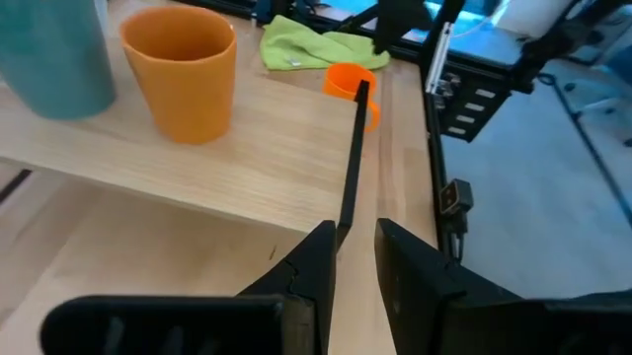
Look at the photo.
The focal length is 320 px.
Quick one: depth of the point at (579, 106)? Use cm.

262.6 centimeters

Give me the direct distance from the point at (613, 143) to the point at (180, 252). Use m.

3.126 meters

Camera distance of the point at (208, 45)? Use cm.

29.8 centimeters

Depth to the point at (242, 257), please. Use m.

0.404 meters

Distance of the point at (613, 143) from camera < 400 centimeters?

yes

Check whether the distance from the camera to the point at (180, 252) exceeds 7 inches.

yes

